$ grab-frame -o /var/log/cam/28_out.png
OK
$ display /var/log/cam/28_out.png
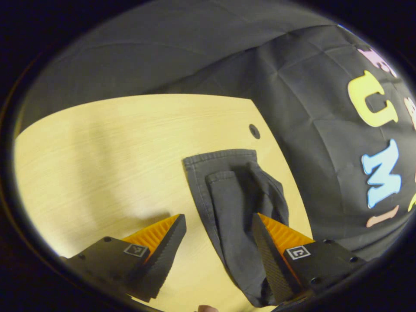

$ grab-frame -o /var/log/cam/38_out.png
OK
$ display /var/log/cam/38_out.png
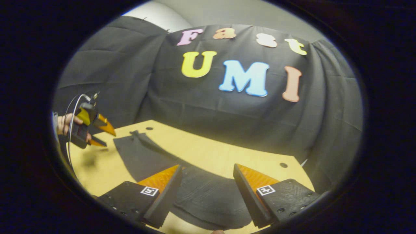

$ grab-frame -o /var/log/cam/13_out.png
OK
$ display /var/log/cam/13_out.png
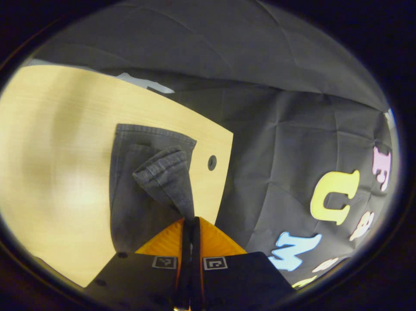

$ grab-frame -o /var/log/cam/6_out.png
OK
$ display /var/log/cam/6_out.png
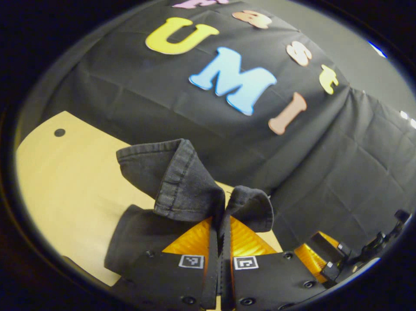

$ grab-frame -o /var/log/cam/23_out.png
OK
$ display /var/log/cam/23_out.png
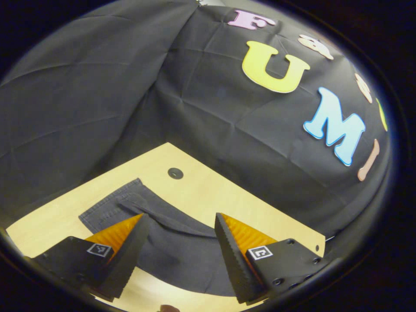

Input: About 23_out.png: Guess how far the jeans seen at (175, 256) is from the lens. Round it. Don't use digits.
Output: twenty-four centimetres
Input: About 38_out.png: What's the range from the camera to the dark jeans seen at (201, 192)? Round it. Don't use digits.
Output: twenty-three centimetres
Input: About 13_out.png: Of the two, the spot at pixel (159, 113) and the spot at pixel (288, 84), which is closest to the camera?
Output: the spot at pixel (159, 113)
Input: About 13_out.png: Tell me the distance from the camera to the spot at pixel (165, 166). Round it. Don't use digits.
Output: seventeen centimetres
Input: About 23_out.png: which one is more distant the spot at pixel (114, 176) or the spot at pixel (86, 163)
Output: the spot at pixel (86, 163)
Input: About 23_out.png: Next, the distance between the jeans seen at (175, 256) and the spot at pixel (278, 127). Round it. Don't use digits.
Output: sixty-nine centimetres
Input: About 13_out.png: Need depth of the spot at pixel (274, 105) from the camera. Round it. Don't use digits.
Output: eighty-five centimetres
